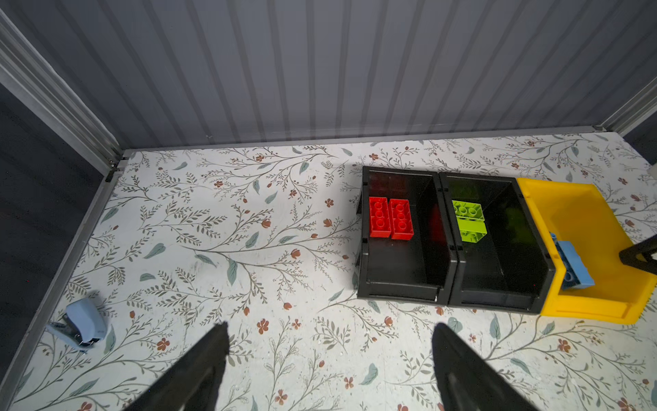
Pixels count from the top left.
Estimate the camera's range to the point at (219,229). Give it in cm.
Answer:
38.6 cm.
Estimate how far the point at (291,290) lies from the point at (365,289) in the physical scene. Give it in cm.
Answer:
11.0 cm.
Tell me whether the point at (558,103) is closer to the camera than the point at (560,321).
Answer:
Nope.
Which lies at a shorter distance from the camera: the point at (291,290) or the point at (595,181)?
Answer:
The point at (291,290).
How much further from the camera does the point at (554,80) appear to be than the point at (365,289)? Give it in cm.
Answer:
17.6 cm.
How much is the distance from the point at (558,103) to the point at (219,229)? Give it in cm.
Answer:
77.3 cm.
